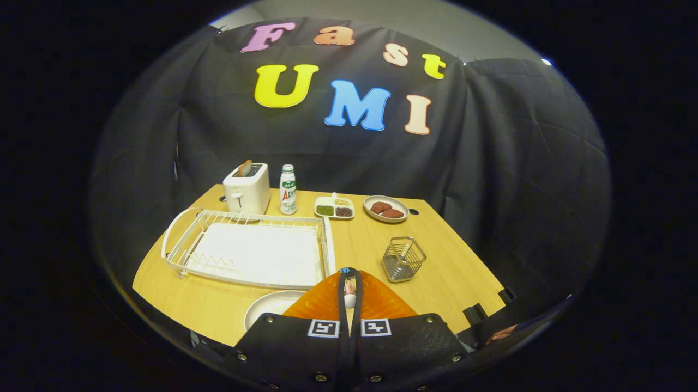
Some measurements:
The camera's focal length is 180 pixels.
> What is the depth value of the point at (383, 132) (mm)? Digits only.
912
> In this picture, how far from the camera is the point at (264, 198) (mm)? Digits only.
579
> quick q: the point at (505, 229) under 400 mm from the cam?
No
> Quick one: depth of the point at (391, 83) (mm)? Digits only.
782
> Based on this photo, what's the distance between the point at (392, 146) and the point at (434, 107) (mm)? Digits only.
438
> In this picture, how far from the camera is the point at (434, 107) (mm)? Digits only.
892
